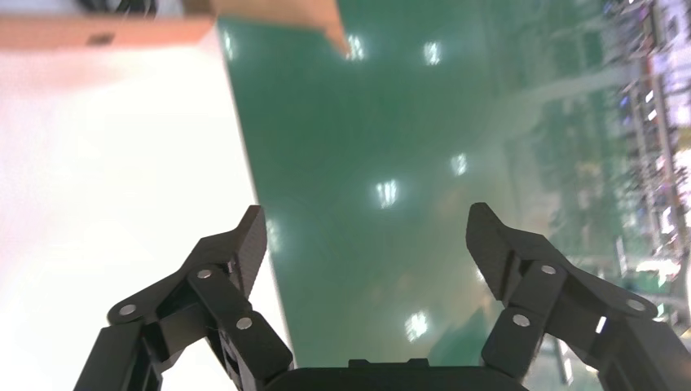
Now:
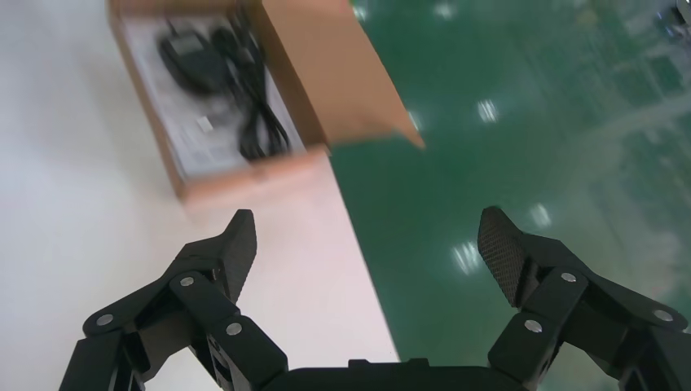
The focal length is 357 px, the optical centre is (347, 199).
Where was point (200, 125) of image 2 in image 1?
out of view
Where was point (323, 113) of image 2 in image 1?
out of view
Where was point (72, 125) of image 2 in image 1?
out of view
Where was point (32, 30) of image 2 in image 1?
out of view
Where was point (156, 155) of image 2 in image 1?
out of view
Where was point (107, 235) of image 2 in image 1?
out of view
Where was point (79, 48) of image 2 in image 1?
out of view
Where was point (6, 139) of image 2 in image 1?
out of view
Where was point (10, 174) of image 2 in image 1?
out of view
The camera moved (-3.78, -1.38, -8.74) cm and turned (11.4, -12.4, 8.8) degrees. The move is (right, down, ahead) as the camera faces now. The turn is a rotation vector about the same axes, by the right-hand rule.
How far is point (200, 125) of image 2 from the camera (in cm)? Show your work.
Same point in image 1: out of view, so can't triangulate
Depth ≈ 41.9 cm
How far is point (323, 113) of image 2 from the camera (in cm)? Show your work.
Same point in image 1: out of view, so can't triangulate
Depth ≈ 45.7 cm
